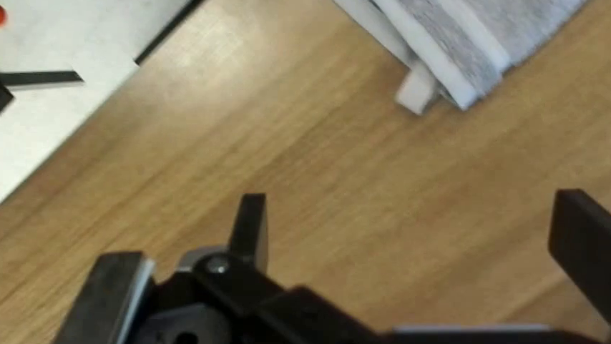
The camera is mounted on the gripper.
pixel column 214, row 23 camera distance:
13.6 in
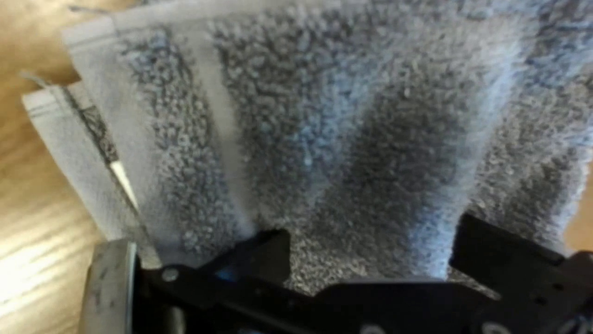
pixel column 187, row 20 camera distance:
3.9 in
